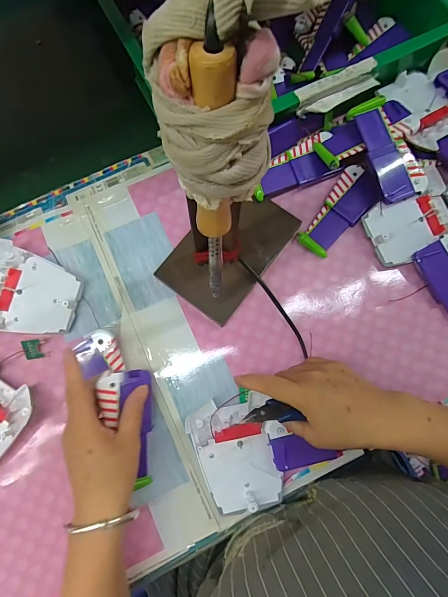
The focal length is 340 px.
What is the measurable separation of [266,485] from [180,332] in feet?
0.604

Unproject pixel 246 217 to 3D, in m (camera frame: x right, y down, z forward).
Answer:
(0.027, -0.097, 0.409)

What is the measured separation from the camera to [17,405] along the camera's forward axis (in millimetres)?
363

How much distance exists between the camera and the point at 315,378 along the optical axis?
0.320 m

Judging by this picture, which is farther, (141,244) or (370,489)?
(141,244)

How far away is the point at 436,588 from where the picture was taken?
0.199 meters

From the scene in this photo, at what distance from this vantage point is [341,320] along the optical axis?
395mm

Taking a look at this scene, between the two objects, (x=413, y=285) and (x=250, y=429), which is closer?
(x=250, y=429)

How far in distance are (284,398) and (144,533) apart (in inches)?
8.14

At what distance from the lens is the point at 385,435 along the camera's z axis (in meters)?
0.289

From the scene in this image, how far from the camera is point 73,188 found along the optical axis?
43.5cm

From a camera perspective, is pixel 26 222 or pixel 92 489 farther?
pixel 26 222

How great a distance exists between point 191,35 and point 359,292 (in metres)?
0.331

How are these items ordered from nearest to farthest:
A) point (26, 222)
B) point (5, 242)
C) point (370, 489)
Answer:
point (370, 489), point (5, 242), point (26, 222)

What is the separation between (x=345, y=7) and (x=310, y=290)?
33.4 centimetres

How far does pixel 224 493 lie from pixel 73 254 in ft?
1.044

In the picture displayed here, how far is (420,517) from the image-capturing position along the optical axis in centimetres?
23.4

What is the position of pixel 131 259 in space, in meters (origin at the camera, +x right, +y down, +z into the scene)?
(-0.112, -0.047, 0.414)

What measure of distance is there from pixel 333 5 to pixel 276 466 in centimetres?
53.9

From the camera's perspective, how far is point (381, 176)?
389mm

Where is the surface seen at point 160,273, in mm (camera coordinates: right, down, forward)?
(-74, -29, 397)

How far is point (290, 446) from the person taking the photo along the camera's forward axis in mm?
343

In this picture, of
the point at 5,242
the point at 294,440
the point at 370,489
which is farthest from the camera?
the point at 5,242
